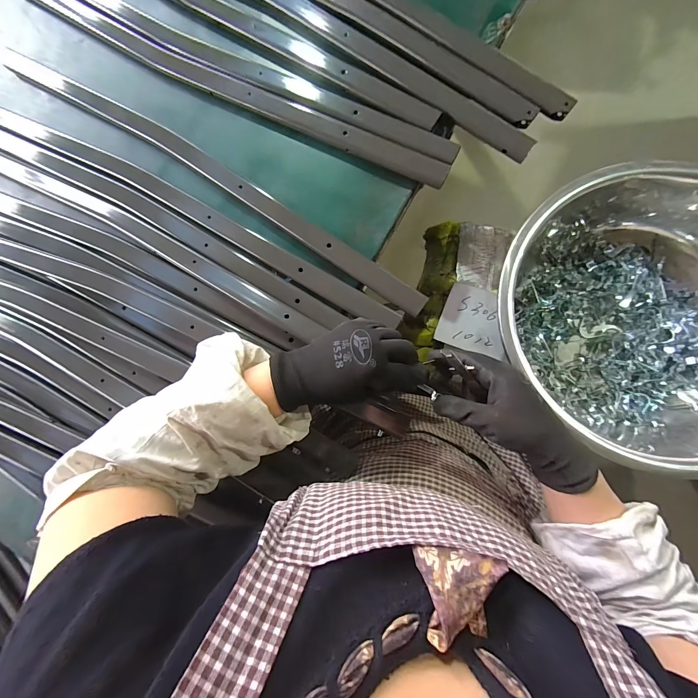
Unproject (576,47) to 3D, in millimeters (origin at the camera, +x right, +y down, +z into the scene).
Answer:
(807, -1075, 1119)

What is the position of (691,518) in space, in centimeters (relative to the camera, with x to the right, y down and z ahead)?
(113.6, 56.3, 105.0)

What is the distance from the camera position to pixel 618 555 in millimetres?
274

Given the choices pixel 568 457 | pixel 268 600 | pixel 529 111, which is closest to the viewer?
pixel 268 600

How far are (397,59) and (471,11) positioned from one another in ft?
0.373

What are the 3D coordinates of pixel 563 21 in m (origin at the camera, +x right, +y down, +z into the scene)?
(0.776, -1.189, 1.138)

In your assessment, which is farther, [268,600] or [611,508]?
[611,508]

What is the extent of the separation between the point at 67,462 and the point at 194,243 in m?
0.277

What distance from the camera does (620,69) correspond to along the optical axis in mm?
1074

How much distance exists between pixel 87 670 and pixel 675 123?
84.26 inches

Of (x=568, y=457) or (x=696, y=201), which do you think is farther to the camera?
(x=696, y=201)

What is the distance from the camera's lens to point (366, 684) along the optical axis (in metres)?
0.159

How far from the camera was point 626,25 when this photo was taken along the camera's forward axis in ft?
3.506

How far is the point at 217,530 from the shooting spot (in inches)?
10.84

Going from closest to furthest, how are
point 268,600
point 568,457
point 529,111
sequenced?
point 268,600, point 568,457, point 529,111

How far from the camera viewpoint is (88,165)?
43.4 cm

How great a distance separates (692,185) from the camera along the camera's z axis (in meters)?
0.414

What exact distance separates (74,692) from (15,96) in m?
0.739

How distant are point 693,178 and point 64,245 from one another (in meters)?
0.836

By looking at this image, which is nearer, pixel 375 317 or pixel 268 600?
pixel 268 600

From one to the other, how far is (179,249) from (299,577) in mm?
391

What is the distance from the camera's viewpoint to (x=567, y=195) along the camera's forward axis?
40.2 cm

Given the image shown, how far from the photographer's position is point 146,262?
0.405 m
